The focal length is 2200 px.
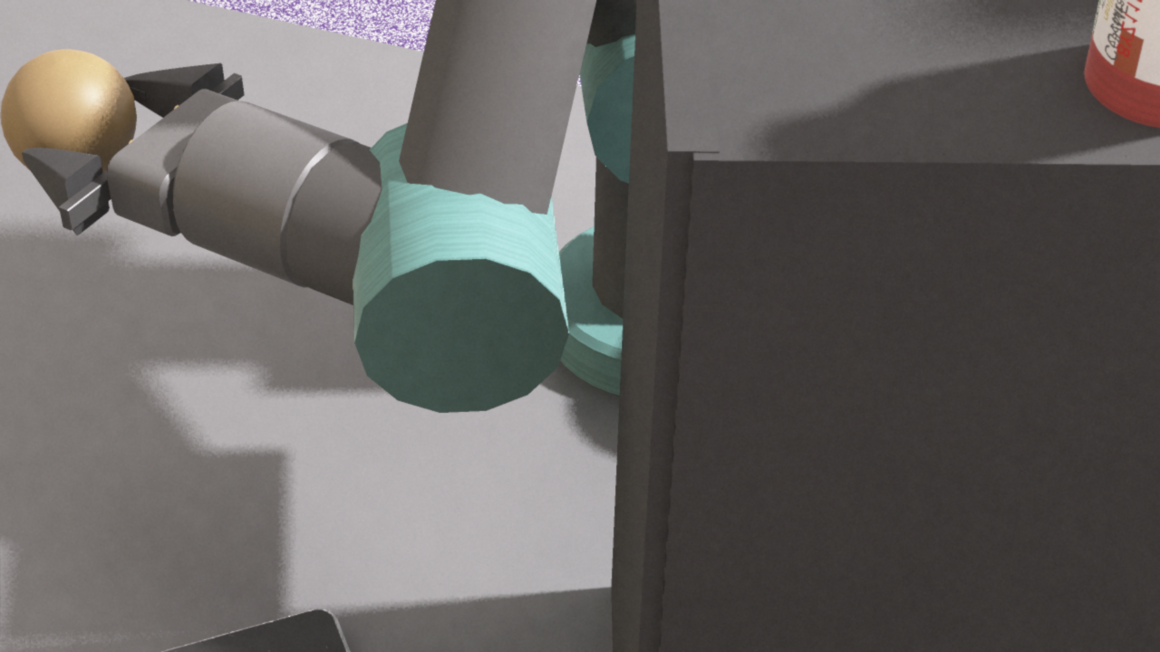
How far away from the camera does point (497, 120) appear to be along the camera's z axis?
0.97 metres

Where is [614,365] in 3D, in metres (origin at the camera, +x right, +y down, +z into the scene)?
(0.019, 0.021, 1.179)

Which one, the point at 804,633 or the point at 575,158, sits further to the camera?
the point at 575,158

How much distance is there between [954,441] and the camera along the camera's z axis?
719 millimetres

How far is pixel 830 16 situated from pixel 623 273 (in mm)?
487

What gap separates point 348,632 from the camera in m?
1.07

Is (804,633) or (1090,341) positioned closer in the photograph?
(1090,341)

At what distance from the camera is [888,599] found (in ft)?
2.54

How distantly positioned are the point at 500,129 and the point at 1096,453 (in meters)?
0.35

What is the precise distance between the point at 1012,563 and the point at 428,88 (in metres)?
0.36

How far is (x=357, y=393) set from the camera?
3.923 feet

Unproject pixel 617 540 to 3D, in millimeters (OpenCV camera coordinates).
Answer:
(17, 99, 1016)

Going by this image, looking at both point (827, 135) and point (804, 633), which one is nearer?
point (827, 135)

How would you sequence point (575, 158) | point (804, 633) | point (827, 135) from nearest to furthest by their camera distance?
1. point (827, 135)
2. point (804, 633)
3. point (575, 158)

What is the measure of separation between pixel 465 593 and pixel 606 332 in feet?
0.57

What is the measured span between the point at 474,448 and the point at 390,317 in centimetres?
22.1

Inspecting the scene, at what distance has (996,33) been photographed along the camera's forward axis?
68.7 cm

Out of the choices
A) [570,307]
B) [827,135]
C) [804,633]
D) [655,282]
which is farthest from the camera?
[570,307]

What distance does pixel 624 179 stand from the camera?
1.10 metres

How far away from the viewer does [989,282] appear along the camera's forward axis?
26.43 inches

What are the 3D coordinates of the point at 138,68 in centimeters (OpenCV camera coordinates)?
(-28.3, -16.5, 140.8)

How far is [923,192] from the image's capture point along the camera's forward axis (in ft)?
2.12

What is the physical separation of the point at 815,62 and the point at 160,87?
0.52 metres
